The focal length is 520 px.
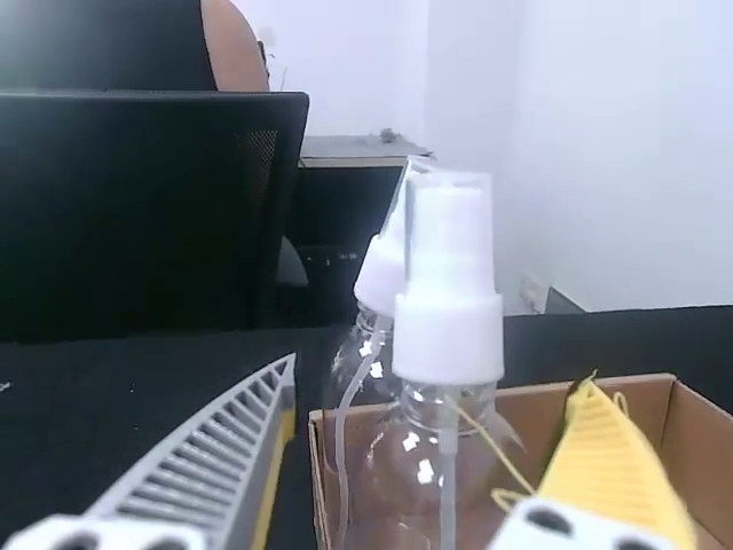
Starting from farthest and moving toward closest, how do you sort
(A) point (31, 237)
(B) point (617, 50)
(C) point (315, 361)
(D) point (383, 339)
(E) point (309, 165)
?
(E) point (309, 165) > (B) point (617, 50) > (A) point (31, 237) > (C) point (315, 361) > (D) point (383, 339)

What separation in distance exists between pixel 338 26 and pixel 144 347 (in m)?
1.544

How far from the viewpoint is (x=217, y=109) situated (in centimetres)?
54.1

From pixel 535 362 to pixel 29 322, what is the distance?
518 mm

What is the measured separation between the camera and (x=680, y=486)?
0.231 metres

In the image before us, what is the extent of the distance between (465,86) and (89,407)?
1405 millimetres

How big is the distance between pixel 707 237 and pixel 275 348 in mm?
783

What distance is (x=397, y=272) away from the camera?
0.475 ft

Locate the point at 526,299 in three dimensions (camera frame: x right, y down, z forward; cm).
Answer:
(48.4, 8.6, 146.6)

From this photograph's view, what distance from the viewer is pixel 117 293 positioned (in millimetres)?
584

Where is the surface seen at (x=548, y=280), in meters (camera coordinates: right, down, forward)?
(0.497, 0.028, 1.338)

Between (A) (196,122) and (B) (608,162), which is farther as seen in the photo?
(B) (608,162)

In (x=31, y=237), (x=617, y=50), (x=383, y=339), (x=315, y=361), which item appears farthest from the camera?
(x=617, y=50)

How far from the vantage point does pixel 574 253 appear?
1.217 metres

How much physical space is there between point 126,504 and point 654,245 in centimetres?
105.5

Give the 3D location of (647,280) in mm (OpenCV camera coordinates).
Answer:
(550, 21, 980)

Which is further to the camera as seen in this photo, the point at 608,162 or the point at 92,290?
the point at 608,162

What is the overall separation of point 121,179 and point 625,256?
0.926 m

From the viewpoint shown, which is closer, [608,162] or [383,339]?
[383,339]

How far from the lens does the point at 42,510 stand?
8.92 inches

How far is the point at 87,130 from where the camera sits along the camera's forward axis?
0.501m

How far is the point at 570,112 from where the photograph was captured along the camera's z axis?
3.872ft

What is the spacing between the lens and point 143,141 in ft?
1.730
